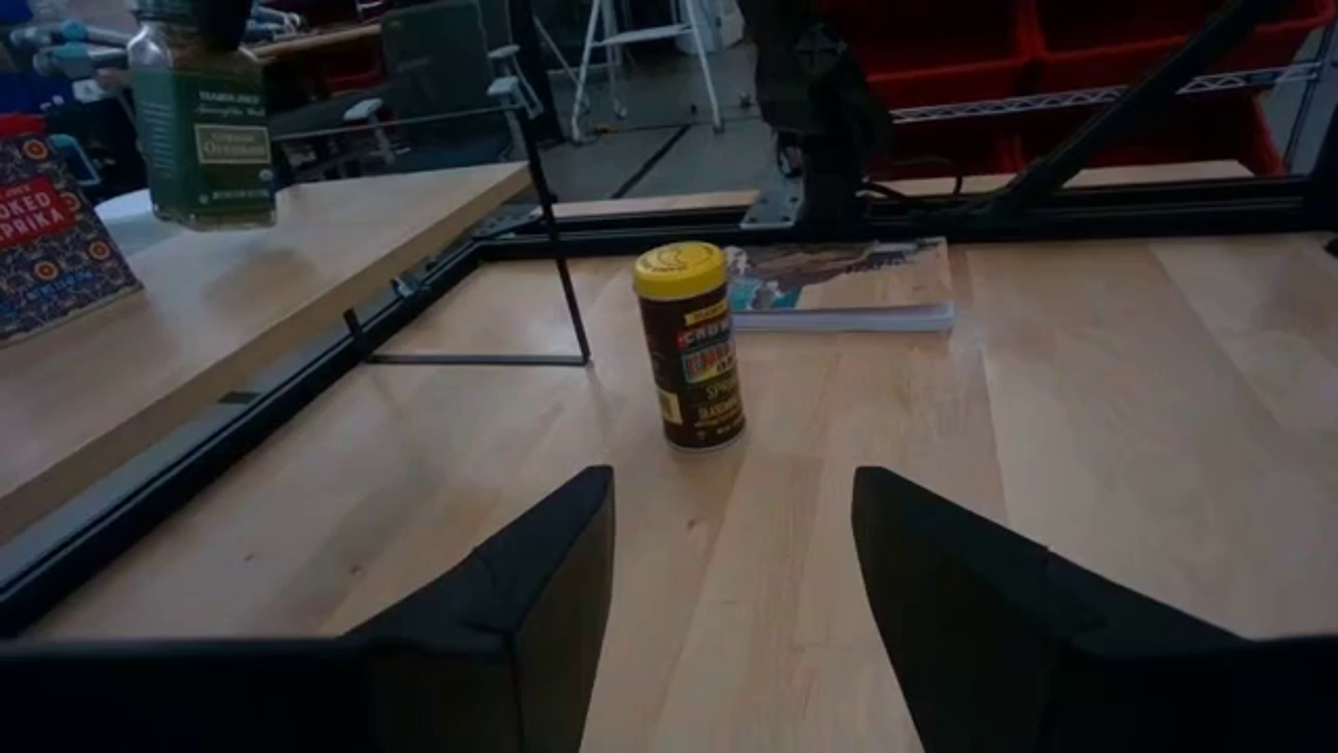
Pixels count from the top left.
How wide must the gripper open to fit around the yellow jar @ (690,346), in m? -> Looks like 0.045 m.
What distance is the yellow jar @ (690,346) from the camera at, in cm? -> Looks like 35.6 cm.
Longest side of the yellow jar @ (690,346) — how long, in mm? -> About 114 mm, I think.
